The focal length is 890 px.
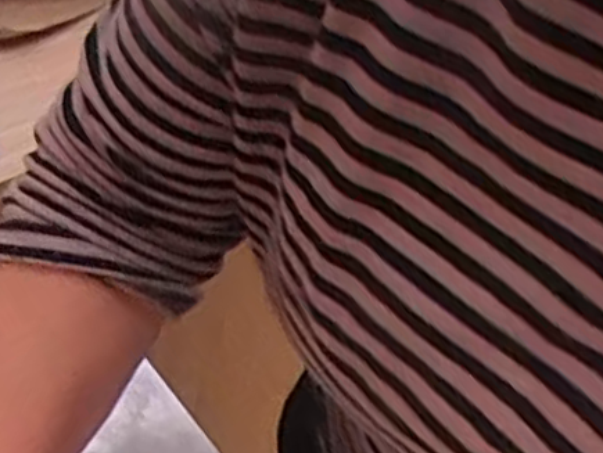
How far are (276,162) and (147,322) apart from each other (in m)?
0.11

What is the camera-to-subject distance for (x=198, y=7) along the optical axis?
31.0cm

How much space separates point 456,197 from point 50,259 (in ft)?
0.57

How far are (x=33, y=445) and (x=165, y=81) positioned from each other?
5.92 inches

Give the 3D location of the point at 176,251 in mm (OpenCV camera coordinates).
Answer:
(-57, 11, 402)

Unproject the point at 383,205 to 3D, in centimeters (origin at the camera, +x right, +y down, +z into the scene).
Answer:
(2.6, -0.7, 28.9)

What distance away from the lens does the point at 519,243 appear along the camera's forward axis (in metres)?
0.27

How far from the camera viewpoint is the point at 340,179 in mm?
294

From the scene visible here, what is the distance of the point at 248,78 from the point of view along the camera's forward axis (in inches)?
12.20

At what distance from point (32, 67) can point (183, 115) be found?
11.70 inches

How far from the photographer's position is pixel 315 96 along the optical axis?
289 mm

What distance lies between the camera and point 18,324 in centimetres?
34.9

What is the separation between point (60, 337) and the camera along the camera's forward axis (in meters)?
0.35

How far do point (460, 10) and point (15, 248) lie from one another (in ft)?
0.68

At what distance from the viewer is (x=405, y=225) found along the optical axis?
0.29 m

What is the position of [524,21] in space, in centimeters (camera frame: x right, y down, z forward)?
(5.9, -5.5, 24.7)

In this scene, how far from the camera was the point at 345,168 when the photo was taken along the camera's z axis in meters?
0.29

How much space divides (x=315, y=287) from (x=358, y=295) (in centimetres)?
1.9
